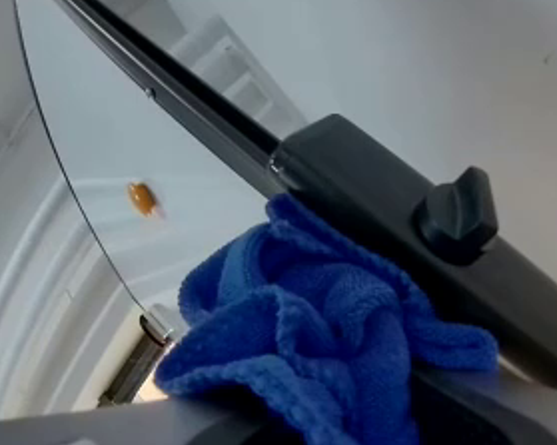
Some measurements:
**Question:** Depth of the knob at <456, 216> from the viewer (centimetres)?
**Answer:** 8.6cm

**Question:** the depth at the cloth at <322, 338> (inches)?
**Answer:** 3.4in

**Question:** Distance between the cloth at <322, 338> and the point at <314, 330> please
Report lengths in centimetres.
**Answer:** 0.4cm

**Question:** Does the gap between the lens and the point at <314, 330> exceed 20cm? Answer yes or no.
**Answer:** No

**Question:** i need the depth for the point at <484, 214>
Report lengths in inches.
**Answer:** 3.1in

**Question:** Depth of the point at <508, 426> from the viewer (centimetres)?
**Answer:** 5.0cm

